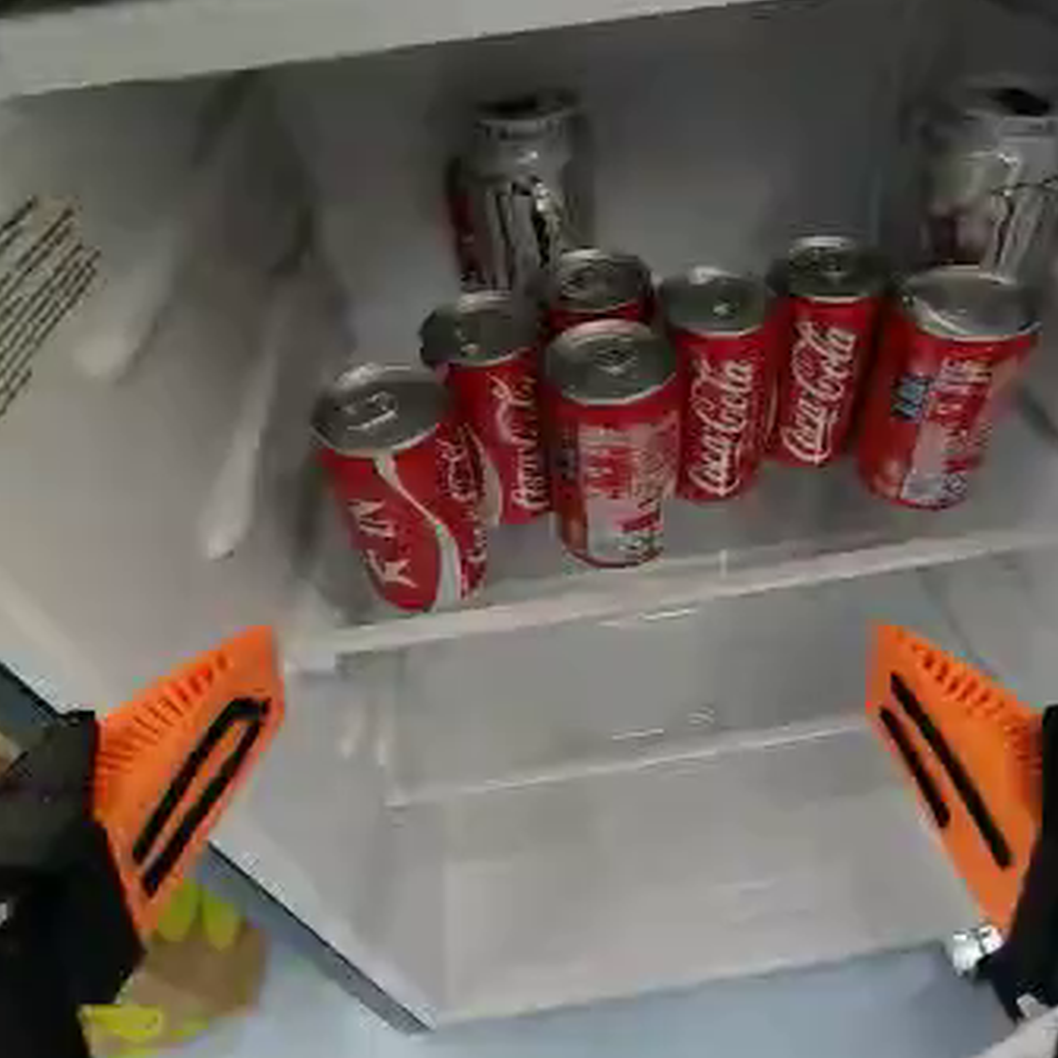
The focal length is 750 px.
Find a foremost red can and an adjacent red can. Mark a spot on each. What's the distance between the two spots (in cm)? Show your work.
Foremost red can: at (961, 330), depth ≈ 29.9 cm
Adjacent red can: at (484, 339), depth ≈ 32.0 cm
Difference across the image ≈ 19.2 cm
Depth difference = 32.0 − 29.9 = 2.1 cm
Total distance = √(difference across the image² + depth difference²) = √(19.2² + 2.1²) = 19.3 cm
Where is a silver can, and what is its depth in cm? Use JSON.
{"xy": [1002, 140], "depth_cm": 31.2}
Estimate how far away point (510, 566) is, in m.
0.375
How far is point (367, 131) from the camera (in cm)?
44.5
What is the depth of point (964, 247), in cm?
34.4
